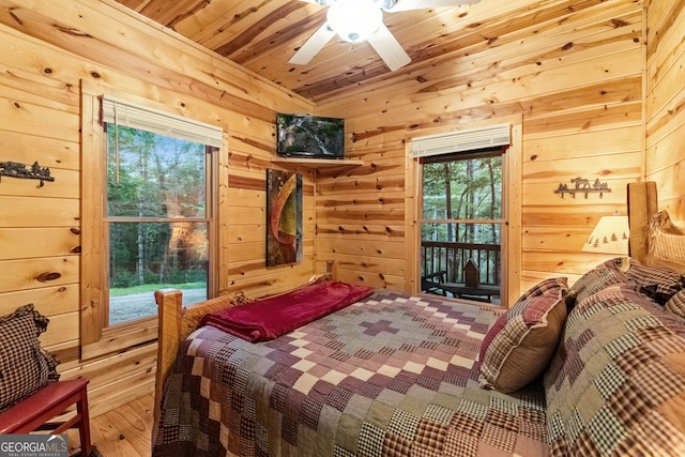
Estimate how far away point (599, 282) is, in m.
1.288
